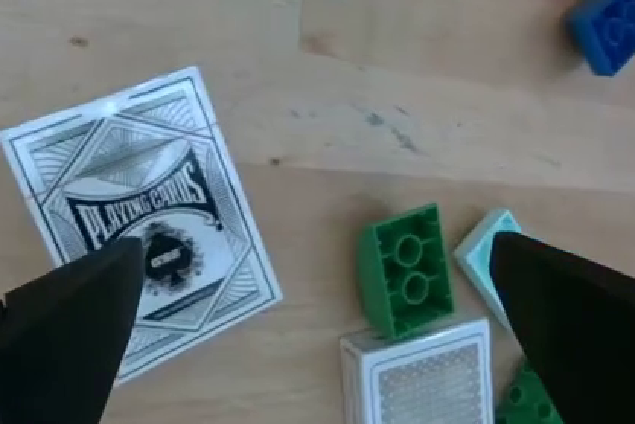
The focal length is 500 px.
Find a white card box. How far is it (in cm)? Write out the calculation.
Location: (140, 215)
Edge pixels: (96, 99), (189, 346)
Size in the image = √((189 − 96)² + (346 − 99)²) = 264 px
Physical size ≈ 8.8 cm
Depth = focal length × physical size / size in the image = 500 × 8.8 / 264 = 16.7 cm
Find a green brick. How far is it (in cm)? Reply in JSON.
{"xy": [405, 270], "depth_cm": 19.9}
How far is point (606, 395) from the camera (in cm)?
7.5
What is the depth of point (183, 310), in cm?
16.8
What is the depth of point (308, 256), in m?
0.205
